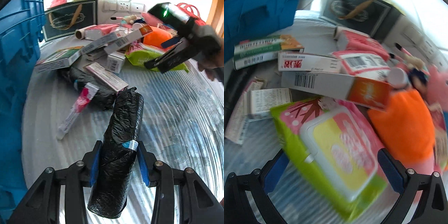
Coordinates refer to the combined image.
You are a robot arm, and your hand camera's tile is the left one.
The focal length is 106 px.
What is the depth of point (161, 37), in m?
0.228
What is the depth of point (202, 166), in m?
0.129
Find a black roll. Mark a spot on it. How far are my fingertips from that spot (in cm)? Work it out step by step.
Where the fingertips would meet: at (117, 144), depth ≈ 13.1 cm
Black roll: at (120, 146), depth ≈ 10.4 cm
Ahead = object depth - fingertip depth = 10.4 - 13.1 = -2.7 cm
Right of the fingertips ≈ 0.3 cm
Down from the fingertips ≈ -0.5 cm
Distance = √(ahead² + right² + down²) = √((-2.7)² + 0.3² + (-0.5)²) = 2.8 cm
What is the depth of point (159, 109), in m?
0.176
